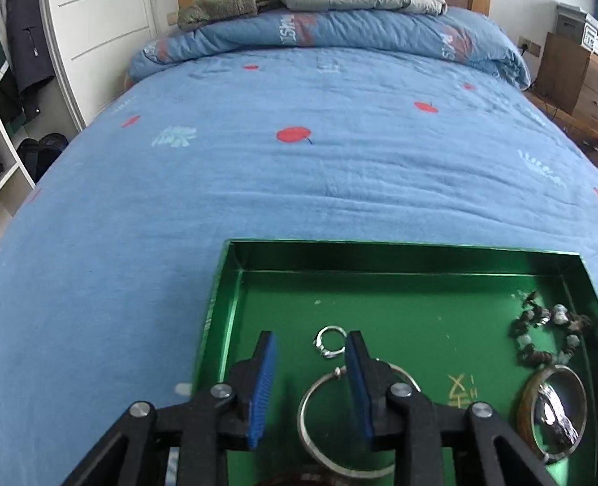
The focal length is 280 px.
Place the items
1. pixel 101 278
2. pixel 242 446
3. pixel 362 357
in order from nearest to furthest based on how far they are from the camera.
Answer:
pixel 242 446, pixel 362 357, pixel 101 278

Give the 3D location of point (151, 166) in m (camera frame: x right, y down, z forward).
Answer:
(-0.191, -0.102, 0.312)

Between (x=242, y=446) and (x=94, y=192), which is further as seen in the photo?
(x=94, y=192)

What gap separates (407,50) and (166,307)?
0.983 meters

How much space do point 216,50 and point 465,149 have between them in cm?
88.8

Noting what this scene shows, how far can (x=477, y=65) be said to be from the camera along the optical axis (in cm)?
68.9

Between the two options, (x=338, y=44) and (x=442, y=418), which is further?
(x=338, y=44)

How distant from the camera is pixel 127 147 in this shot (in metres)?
0.371

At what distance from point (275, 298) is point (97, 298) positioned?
0.163 metres

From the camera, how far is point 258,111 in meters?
0.381

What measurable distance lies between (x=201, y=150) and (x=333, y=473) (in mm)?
346

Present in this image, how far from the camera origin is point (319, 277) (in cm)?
18.7

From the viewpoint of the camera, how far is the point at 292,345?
160 millimetres

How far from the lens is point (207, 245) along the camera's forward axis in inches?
8.47

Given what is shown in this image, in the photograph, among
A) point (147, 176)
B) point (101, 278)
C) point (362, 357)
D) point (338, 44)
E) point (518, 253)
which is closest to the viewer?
point (362, 357)

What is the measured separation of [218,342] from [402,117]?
0.381m

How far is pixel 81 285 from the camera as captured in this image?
202mm

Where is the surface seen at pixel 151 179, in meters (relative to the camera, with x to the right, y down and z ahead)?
(-0.178, -0.079, 0.292)

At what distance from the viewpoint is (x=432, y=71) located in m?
0.575

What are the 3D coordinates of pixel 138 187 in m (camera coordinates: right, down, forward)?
(-0.192, -0.070, 0.285)

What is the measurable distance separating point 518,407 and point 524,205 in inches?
9.18

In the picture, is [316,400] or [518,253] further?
[518,253]

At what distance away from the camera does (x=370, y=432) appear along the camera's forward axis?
0.062 meters
